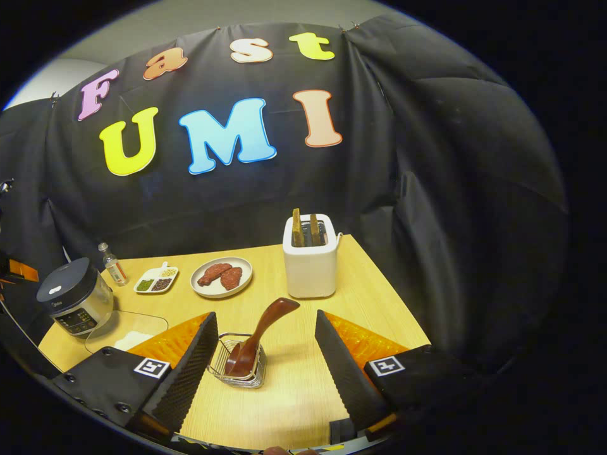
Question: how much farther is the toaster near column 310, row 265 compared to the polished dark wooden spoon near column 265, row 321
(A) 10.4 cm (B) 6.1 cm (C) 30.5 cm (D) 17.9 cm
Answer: D

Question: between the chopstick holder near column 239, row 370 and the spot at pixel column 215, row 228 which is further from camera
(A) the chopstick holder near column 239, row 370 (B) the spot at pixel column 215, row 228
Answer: B

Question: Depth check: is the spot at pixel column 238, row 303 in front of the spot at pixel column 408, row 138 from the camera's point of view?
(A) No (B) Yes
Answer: B

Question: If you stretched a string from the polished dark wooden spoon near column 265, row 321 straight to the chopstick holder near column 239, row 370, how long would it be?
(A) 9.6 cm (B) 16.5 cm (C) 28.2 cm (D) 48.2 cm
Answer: A

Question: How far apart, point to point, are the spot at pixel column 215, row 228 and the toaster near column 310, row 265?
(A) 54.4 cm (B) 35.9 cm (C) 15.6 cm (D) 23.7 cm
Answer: A

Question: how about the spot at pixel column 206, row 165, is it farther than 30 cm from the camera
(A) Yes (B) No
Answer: A

